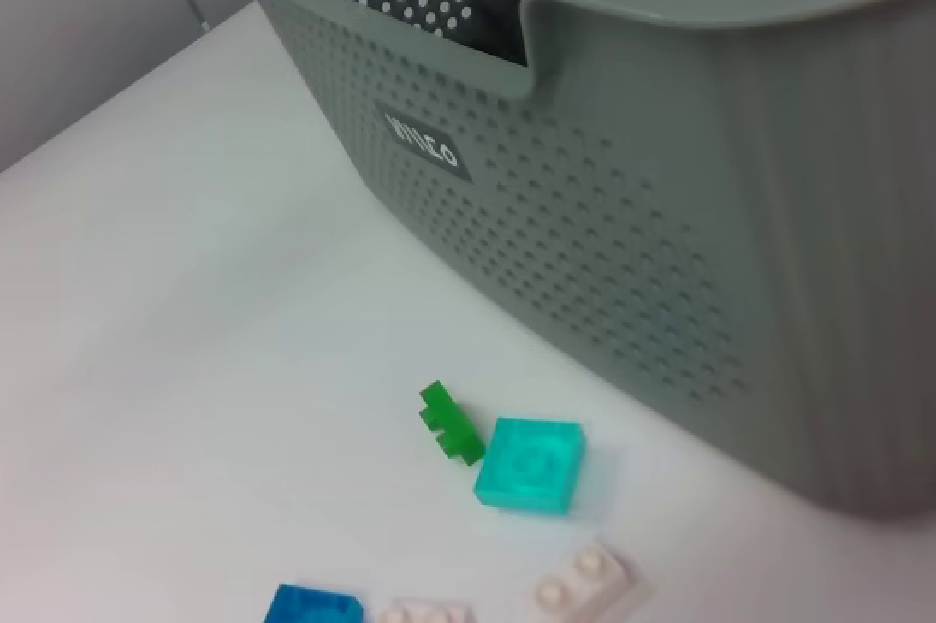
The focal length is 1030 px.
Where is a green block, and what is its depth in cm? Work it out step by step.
Pixel: (450, 420)
Edges: (426, 389), (476, 463)
Span in the image = √((476 − 426)² + (463 − 389)²) = 89 px
Real span ≈ 3.4 cm
Depth = focal length × real span ÷ span in the image = 1030 × 3.4 ÷ 89 = 39.3 cm
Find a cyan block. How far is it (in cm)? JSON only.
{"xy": [529, 462], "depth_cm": 36.5}
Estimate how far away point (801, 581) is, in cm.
30.9
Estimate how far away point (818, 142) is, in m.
0.206
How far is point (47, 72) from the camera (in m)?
0.835
